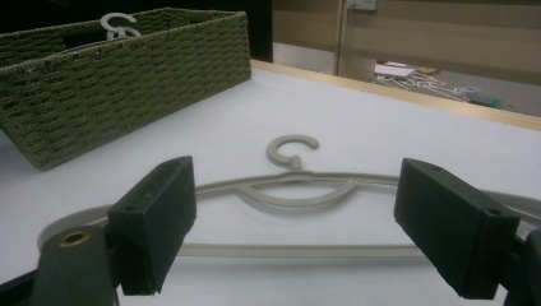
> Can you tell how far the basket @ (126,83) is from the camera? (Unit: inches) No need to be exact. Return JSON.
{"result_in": 15}
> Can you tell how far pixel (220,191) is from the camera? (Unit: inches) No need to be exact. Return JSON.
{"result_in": 11}
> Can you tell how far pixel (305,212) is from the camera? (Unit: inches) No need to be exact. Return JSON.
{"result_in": 10}
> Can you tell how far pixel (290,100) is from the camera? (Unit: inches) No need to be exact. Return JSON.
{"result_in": 18}
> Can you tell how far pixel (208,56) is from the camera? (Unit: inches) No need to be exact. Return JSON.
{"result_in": 18}
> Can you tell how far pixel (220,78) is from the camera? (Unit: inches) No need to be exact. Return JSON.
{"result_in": 19}
